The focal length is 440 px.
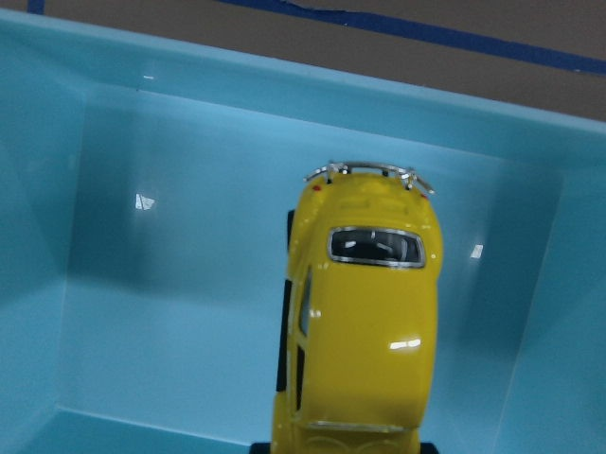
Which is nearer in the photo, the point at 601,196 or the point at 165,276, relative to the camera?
the point at 601,196

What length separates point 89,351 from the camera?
0.29m

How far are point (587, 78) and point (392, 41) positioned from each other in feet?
0.40

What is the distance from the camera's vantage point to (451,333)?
0.928 feet

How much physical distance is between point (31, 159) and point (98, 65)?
67 mm

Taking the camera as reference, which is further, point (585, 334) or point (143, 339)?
point (143, 339)

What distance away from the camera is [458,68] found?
0.26 meters

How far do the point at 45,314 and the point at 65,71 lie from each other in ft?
0.48

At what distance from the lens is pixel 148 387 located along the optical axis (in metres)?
0.29

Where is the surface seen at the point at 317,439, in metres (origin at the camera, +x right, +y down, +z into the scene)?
(0.004, 0.056, 0.115)

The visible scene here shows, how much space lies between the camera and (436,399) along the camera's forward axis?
0.29m

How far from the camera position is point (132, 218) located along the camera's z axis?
276 mm

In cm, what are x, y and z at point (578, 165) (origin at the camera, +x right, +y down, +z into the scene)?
(15.3, -3.3, 24.2)

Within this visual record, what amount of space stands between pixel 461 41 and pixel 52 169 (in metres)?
0.25

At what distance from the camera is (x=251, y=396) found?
0.29m

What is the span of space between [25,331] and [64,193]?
0.09m

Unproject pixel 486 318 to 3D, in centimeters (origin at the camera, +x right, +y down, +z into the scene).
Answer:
(11.8, 6.0, 28.1)

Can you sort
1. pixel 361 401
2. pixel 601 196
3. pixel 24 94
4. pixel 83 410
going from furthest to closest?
pixel 83 410 → pixel 601 196 → pixel 24 94 → pixel 361 401

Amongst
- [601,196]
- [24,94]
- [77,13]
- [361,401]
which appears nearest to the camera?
[361,401]

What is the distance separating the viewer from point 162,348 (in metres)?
0.29

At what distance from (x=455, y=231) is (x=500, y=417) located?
12.9 centimetres

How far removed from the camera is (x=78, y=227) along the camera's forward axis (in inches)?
10.96

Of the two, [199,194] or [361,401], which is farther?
[199,194]
